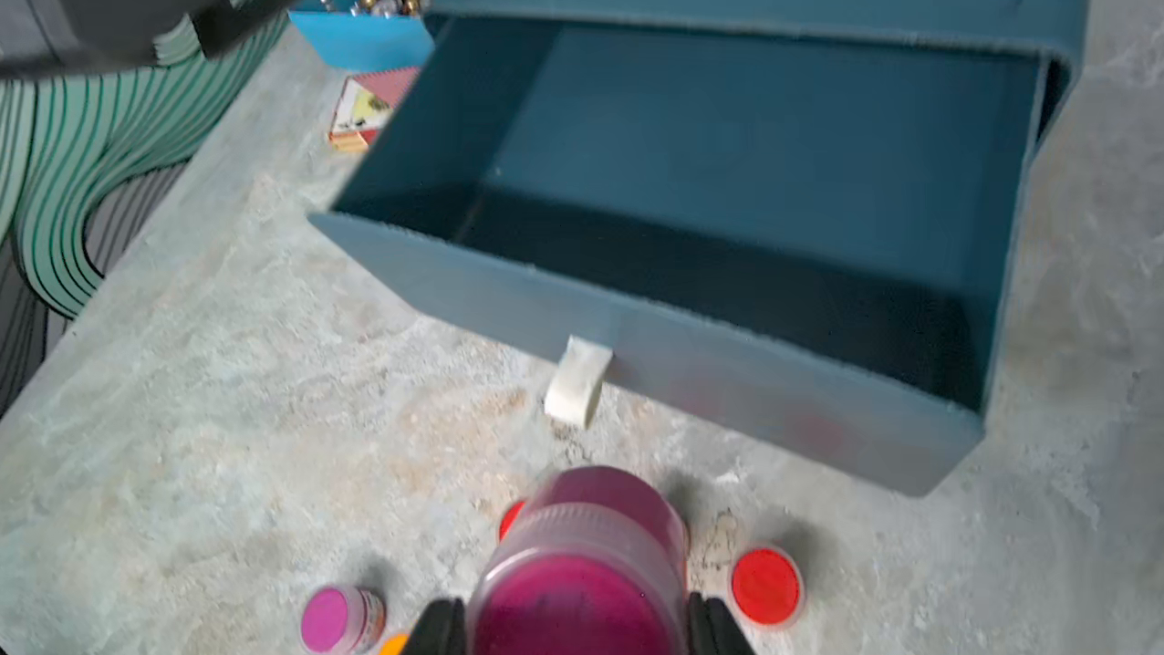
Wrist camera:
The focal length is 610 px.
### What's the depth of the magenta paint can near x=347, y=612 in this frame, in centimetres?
32.6 centimetres

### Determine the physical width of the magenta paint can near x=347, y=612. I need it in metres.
0.044 metres

